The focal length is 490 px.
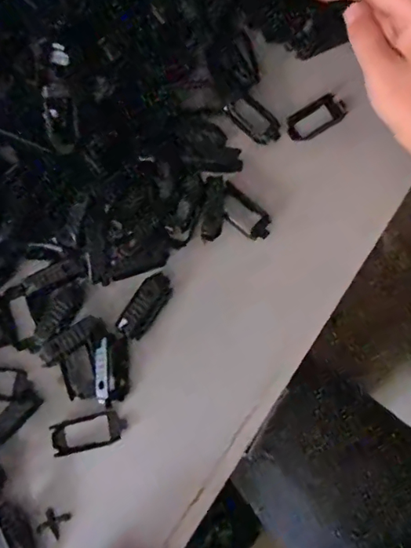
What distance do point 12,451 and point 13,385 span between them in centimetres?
4.5

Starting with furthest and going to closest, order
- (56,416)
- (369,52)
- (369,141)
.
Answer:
1. (369,141)
2. (56,416)
3. (369,52)

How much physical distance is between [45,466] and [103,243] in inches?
6.43

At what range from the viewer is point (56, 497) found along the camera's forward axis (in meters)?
0.343

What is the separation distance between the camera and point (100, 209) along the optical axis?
14.70 inches

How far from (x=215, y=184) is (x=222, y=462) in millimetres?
204

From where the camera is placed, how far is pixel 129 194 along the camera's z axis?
0.375m

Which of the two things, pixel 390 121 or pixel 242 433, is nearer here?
pixel 390 121

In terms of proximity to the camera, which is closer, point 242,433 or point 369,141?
point 242,433

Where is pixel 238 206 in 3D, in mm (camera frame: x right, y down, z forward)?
(25, -53, 374)

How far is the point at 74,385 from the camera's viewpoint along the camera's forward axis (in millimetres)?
347

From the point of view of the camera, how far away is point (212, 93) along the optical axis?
1.255 ft

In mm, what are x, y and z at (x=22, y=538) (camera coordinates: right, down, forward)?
(-124, 180, 338)

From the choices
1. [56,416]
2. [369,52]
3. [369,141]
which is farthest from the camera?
[369,141]

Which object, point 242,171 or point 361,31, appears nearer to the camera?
point 361,31

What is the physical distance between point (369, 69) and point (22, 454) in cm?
34.8

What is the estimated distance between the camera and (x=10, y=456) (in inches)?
13.68

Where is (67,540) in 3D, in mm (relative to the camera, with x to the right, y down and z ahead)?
(-95, 183, 341)

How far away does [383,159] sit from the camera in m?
0.398

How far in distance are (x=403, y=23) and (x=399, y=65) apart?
24 millimetres

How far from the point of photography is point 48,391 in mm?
355

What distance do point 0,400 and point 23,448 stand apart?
38mm

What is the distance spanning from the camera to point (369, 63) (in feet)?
0.983
